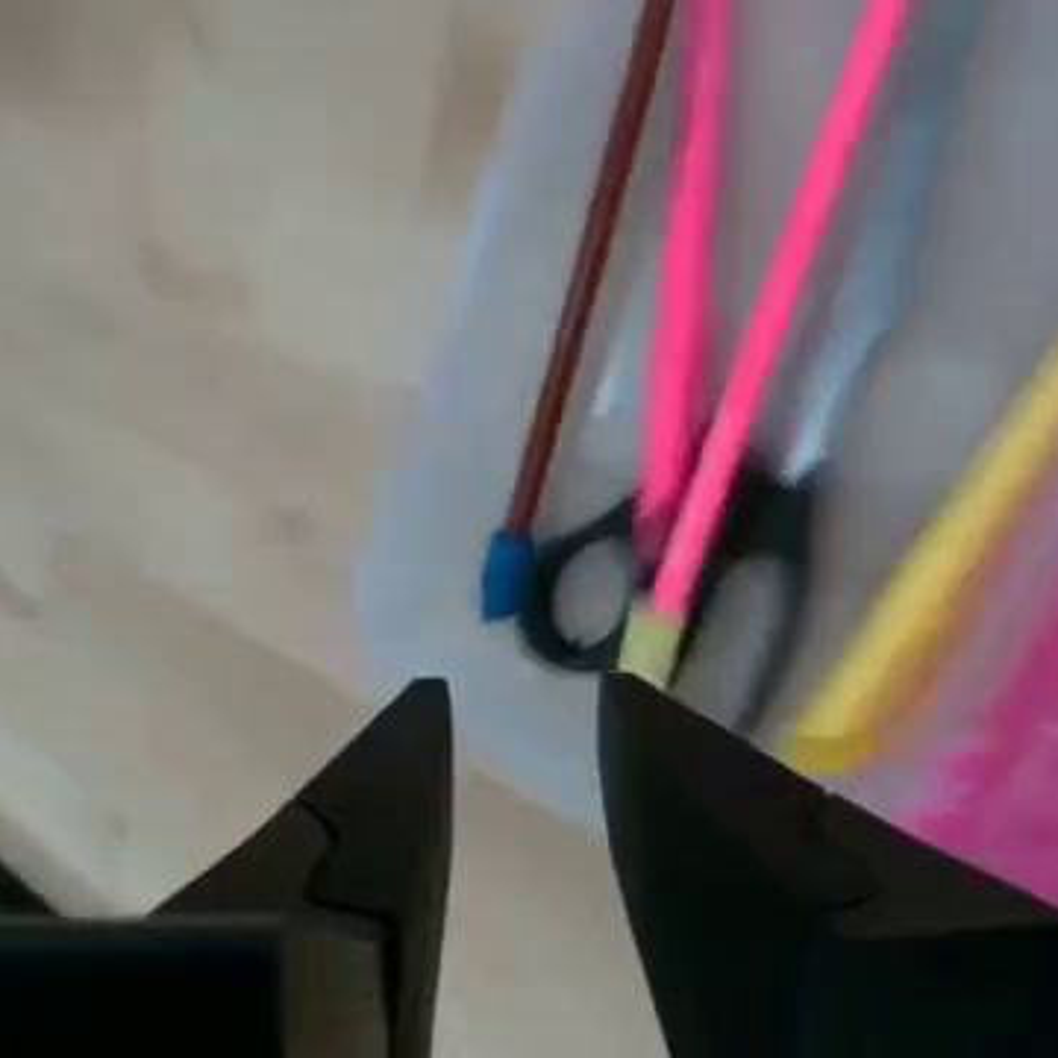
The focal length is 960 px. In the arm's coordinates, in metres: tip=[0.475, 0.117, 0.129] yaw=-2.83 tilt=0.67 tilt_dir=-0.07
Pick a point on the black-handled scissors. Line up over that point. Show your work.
Black-handled scissors: pixel (765, 524)
Spot straight below the gripper: (793, 577)
Gap right in the picture ≈ -0.006 m
Gap up in the picture ≈ 0.010 m
Picture right, in the arm's axes = (cos(yaw), sin(yaw)) = (cos(-2.83), sin(-2.83)) = (-0.952, -0.307)
Picture up, in the arm's axes = (-sin(yaw), cos(yaw)) = (0.307, -0.952)
Move = gap right · picture right + gap up · picture up = -0.006 · (-0.952, -0.307) + 0.010 · (0.307, -0.952) = (0.009, -0.008) m
Goal = tip + move = (0.475, 0.117) + (0.009, -0.008) = (0.484, 0.109) m
Distance to move = √(0.009² + (-0.008)²) = 0.012 m
Lined up already (within 0.02 m)? 0.012 < 0.02, so yes
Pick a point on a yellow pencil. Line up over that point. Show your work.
Yellow pencil: pixel (1009, 483)
Spot straight below the gripper: (793, 577)
Gap right in the picture ≈ 0.037 m
Gap up in the picture ≈ 0.020 m
Picture right, in the arm's axes = (cos(yaw), sin(yaw)) = (cos(-2.83), sin(-2.83)) = (-0.952, -0.307)
Picture up, in the arm's axes = (-sin(yaw), cos(yaw)) = (0.307, -0.952)
Move = gap right · picture right + gap up · picture up = 0.037 · (-0.952, -0.307) + 0.020 · (0.307, -0.952) = (-0.029, -0.030) m
Goal = tip + move = (0.475, 0.117) + (-0.029, -0.030) = (0.446, 0.087) m
Distance to move = √((-0.029)² + (-0.030)²) = 0.042 m
Lined up already (within 0.02 m)? 0.042 ≥ 0.02, so no
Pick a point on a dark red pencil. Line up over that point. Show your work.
Dark red pencil: pixel (580, 298)
Spot straight below the gripper: (793, 577)
Gap right in the picture ≈ -0.052 m
Gap up in the picture ≈ 0.062 m
Picture right, in the arm's axes = (cos(yaw), sin(yaw)) = (cos(-2.83), sin(-2.83)) = (-0.952, -0.307)
Picture up, in the arm's axes = (-sin(yaw), cos(yaw)) = (0.307, -0.952)
Move = gap right · picture right + gap up · picture up = -0.052 · (-0.952, -0.307) + 0.062 · (0.307, -0.952) = (0.069, -0.043) m
Goal = tip + move = (0.475, 0.117) + (0.069, -0.043) = (0.544, 0.074) m
Distance to move = √(0.069² + (-0.043)²) = 0.081 m
Lined up already (within 0.02 m)? 0.081 ≥ 0.02, so no
